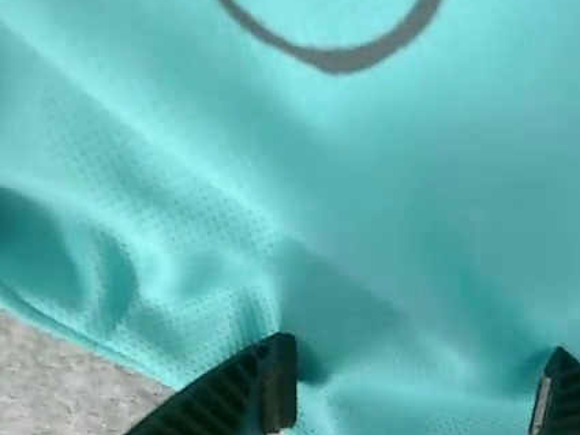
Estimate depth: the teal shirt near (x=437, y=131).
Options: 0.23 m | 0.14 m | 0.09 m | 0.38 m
0.09 m
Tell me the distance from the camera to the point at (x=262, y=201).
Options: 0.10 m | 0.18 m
0.10 m
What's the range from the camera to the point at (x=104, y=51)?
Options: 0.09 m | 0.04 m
0.09 m
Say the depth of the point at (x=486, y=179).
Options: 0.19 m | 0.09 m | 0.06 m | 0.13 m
0.09 m
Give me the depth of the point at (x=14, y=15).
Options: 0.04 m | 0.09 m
0.09 m
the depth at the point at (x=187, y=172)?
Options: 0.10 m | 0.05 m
0.10 m
